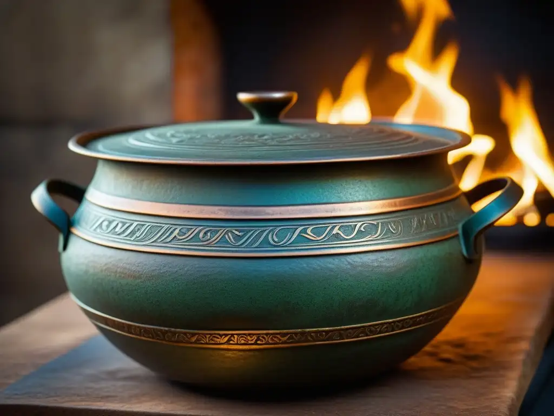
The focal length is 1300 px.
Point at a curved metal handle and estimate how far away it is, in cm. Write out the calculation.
Pixel: (487, 211)
Opposite edges: (462, 251), (509, 178)
Span in pixels = √((509 − 462)² + (251 − 178)²) = 87 px
Physical span ≈ 6.0 cm
Depth = focal length × physical span ÷ span in pixels = 1300 × 6.0 ÷ 87 = 89.7 cm
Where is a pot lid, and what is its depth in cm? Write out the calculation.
Pixel: (266, 138)
Opposite edges: (69, 144), (468, 136)
Span in pixels = √((468 − 69)² + (144 − 136)²) = 399 px
Physical span ≈ 27.5 cm
Depth = focal length × physical span ÷ span in pixels = 1300 × 27.5 ÷ 399 = 89.6 cm
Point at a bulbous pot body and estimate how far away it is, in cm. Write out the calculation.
Pixel: (271, 253)
Opposite edges: (61, 256), (480, 246)
Span in pixels = √((480 − 61)² + (256 − 246)²) = 419 px
Physical span ≈ 27.3 cm
Depth = focal length × physical span ÷ span in pixels = 1300 × 27.3 ÷ 419 = 84.7 cm
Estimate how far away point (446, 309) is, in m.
0.889
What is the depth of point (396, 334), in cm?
86.3
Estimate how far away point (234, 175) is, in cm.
83.9
